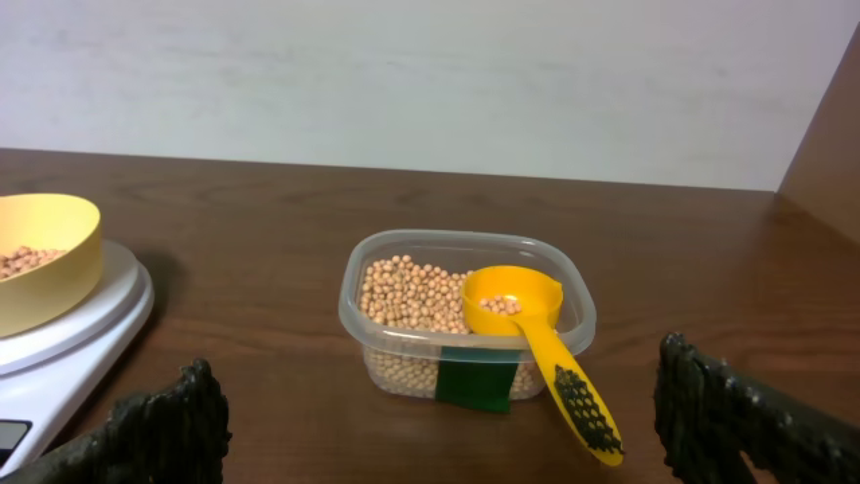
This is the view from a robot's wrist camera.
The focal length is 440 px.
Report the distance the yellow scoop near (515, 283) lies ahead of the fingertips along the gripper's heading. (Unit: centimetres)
19.6 centimetres.
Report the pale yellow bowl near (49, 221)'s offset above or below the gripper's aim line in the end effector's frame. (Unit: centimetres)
Down: 4.9 centimetres.
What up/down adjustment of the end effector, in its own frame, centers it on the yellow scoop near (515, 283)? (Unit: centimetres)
Down: 8.4 centimetres.
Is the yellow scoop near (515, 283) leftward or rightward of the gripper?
Right.
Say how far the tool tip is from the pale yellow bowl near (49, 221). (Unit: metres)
0.361 metres.
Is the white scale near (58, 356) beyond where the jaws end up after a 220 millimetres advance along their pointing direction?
No.
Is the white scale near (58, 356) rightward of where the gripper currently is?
No.
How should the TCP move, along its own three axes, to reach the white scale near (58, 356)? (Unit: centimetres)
Left: 23.1 centimetres, down: 10.8 centimetres, forward: 14.2 centimetres.
